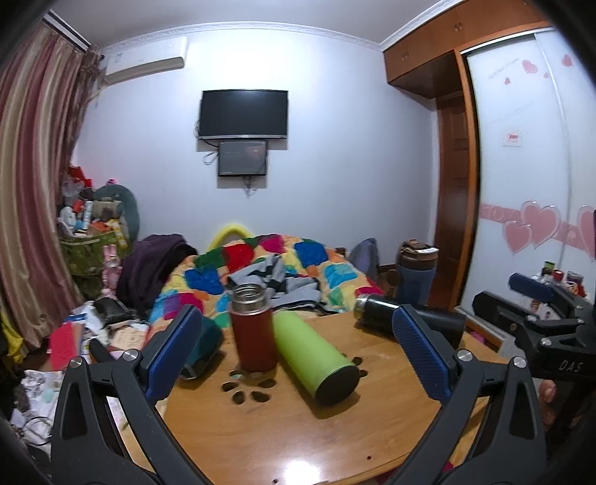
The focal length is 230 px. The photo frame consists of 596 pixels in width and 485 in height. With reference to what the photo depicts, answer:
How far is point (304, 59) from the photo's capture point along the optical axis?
5.473 ft

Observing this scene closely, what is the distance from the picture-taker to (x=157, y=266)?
0.814m

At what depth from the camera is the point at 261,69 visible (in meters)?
1.616

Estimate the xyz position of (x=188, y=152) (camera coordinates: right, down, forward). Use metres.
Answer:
(-0.923, -0.746, 1.668)

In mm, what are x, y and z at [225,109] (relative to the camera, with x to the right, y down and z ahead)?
(-606, -1088, 1602)

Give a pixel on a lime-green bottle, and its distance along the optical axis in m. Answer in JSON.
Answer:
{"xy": [315, 358], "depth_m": 0.251}

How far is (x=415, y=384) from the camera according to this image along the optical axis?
0.247 meters

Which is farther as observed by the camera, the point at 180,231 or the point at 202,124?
the point at 180,231

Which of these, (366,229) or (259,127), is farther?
(366,229)

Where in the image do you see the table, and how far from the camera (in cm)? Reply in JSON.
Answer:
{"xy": [298, 429], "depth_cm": 19.8}

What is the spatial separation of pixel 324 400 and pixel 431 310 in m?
0.238

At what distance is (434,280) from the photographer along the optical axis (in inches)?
89.65

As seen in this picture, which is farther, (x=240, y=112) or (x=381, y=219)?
(x=381, y=219)

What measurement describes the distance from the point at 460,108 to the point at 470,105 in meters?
0.974

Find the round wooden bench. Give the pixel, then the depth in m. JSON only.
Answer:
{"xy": [373, 422], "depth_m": 0.198}

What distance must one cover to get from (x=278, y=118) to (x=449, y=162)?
73.81 inches

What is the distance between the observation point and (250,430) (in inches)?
7.63

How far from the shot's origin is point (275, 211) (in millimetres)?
1980

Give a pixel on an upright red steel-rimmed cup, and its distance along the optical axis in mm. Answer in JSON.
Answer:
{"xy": [252, 328], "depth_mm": 277}

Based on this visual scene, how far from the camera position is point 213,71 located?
1518 mm

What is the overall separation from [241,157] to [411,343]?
6.133 feet
